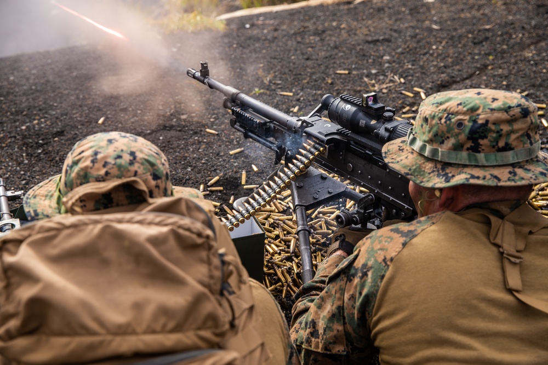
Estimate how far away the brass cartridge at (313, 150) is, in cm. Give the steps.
Edges: (302, 143), (322, 148)
Physical span ≈ 19.0 cm
Span in the image = sqrt((322 - 302)^2 + (148 - 143)^2) = 21 px
Focal length ≈ 480 px
Distance from the camera = focal length * physical span / span in the image = 480 * 19.0 / 21 = 434.3 cm
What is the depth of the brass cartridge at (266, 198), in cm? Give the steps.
Edges: (257, 189), (273, 204)
Physical span ≈ 21.2 cm
Span in the image = sqrt((273 - 257)^2 + (204 - 189)^2) = 22 px
Distance from the camera = focal length * physical span / span in the image = 480 * 21.2 / 22 = 462.5 cm
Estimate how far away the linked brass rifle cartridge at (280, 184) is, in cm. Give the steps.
Edges: (273, 176), (285, 189)
Physical span ≈ 17.5 cm
Span in the image = sqrt((285 - 273)^2 + (189 - 176)^2) = 18 px
Distance from the camera = focal length * physical span / span in the image = 480 * 17.5 / 18 = 466.7 cm
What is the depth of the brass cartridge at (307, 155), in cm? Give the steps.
Edges: (298, 149), (313, 159)
Physical span ≈ 16.6 cm
Span in the image = sqrt((313 - 298)^2 + (159 - 149)^2) = 18 px
Distance from the camera = focal length * physical span / span in the image = 480 * 16.6 / 18 = 442.7 cm
